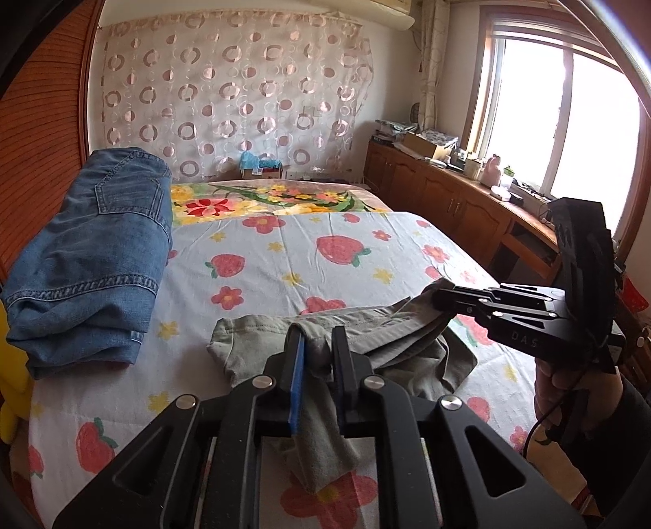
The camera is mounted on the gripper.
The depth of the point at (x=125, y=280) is 16 cm.
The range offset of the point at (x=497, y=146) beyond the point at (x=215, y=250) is 103 cm.
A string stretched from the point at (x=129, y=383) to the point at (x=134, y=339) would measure 4 cm.
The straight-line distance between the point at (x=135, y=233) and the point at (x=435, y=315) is 27 cm.
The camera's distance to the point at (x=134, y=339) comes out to 17 cm.
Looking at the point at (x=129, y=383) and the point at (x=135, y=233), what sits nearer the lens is the point at (x=129, y=383).
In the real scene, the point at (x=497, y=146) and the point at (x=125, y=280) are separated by 214 cm, point to point.
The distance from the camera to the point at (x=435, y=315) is 18 cm.
